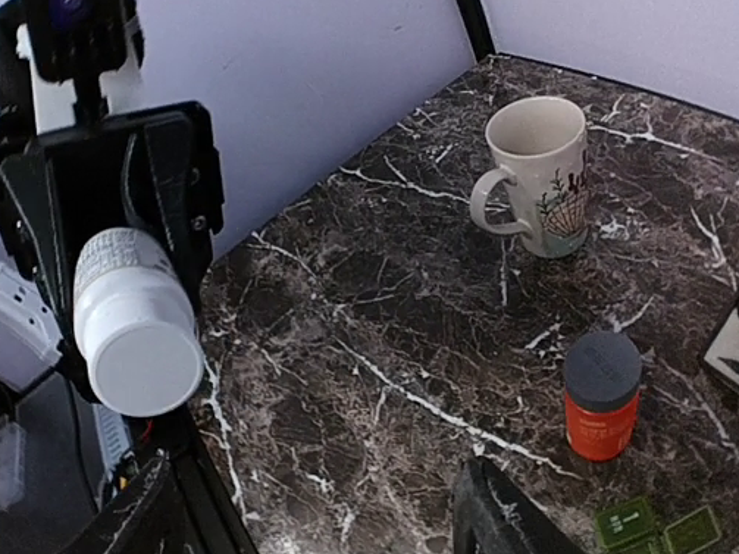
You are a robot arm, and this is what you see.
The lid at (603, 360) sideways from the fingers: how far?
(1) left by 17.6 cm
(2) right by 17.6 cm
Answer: 2
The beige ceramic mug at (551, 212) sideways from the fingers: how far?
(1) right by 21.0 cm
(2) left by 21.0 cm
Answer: 1
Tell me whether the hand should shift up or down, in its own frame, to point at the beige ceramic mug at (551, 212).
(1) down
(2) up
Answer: 1
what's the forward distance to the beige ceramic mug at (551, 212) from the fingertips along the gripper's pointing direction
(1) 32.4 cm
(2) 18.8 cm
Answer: 1
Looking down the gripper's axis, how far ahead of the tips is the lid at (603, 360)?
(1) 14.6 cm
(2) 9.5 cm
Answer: 1
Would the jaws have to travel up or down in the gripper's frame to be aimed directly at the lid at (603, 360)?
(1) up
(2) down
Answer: 2
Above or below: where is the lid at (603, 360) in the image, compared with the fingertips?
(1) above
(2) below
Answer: 1
